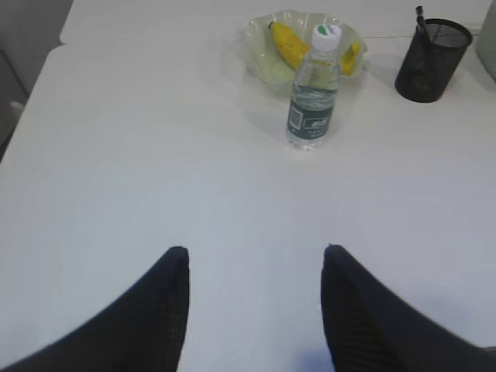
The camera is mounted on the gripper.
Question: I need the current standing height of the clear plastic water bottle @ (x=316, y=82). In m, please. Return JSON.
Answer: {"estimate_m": 0.174}

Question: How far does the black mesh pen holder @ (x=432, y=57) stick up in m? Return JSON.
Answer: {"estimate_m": 0.102}

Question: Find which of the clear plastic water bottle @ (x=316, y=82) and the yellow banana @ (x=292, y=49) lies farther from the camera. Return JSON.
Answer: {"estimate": "yellow banana"}

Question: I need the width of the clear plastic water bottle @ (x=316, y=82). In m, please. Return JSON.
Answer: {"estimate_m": 0.055}

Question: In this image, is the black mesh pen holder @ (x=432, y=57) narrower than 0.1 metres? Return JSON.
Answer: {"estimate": true}

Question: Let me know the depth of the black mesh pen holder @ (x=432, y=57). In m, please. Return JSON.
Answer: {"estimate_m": 0.567}

